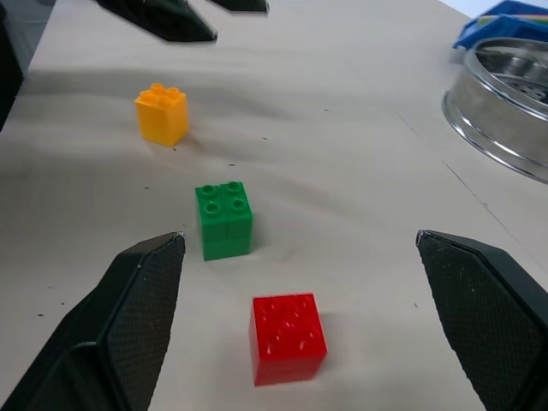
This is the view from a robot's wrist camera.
The additional distance from the camera to the point at (511, 230), beyond the point at (243, 205), is 6 centimeters.
Seen from the camera, of the point at (533, 122) and the point at (275, 333) the further one is the point at (533, 122).
From the viewpoint of this photo, the point at (151, 248) is 8 centimeters away.
The distance between the lens and the point at (245, 122) is 32 centimeters.
The distance from the point at (243, 205) to the point at (151, 248) is 12 centimeters.
Looking through the camera, the point at (503, 36) is about 45 centimeters away.
